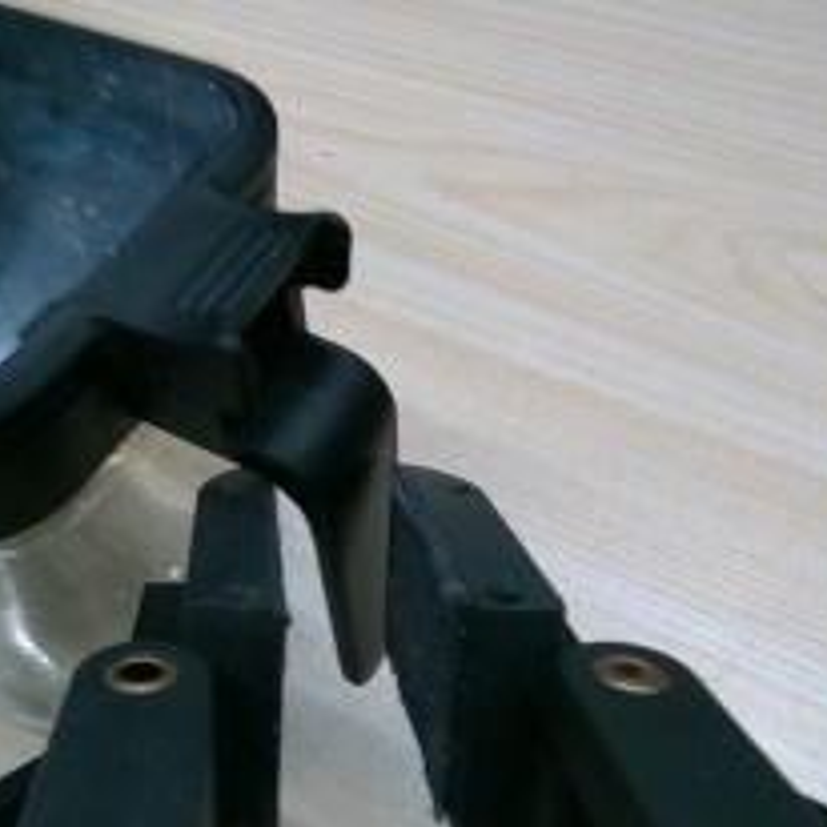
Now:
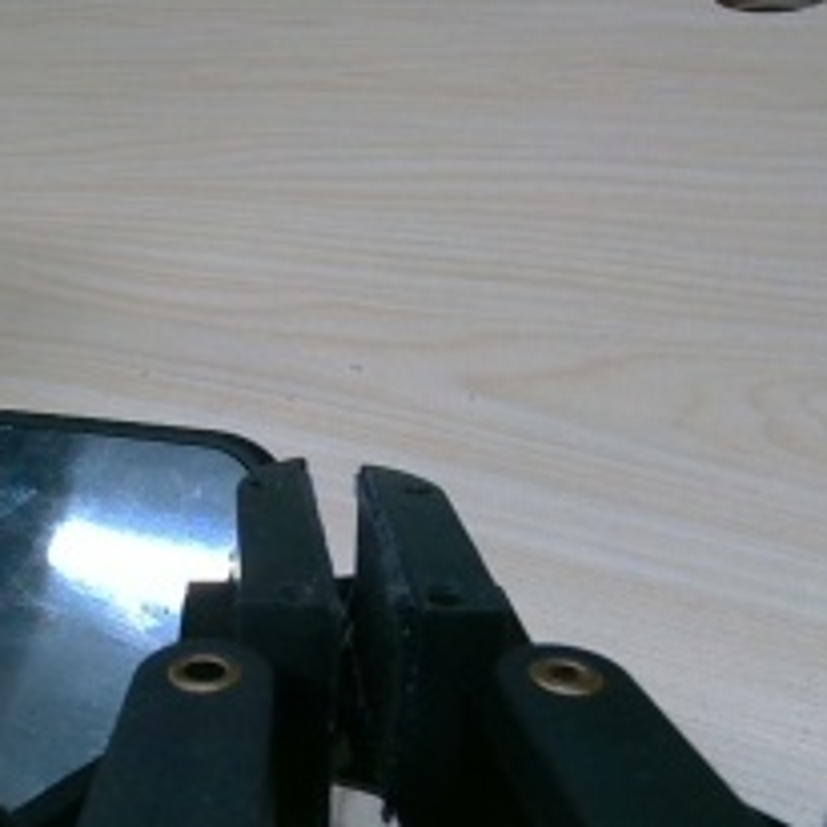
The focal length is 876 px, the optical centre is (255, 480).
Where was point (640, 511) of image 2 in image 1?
[599, 330]
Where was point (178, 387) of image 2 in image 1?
hidden
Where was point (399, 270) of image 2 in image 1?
[385, 69]
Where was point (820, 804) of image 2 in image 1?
[735, 616]
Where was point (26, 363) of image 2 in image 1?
out of view
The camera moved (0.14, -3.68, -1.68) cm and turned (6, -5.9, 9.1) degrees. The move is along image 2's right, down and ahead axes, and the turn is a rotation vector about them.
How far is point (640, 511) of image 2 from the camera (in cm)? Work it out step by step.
In image 1: (599, 330)
Lens distortion: small
Corrected for the turn = (599, 330) rotated by (-6, 5.9, -9.1) degrees = (679, 357)
Parallax in y = 357 − 511 = -154 px
Pixels from centre = 357 − 480 = -123 px
Depth = (focal length × move down − pixels from centre × move ahead) ÷ parallax = (876 × (-3.68) − (-123) × (-1.68)) ÷ (-154) = (-3223.68 − 206.64) ÷ (-154) = -3430.32 ÷ (-154) = 22.3 cm
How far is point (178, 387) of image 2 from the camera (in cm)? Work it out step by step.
In image 1: hidden, so can't triangulate
Depth ≈ 28.7 cm
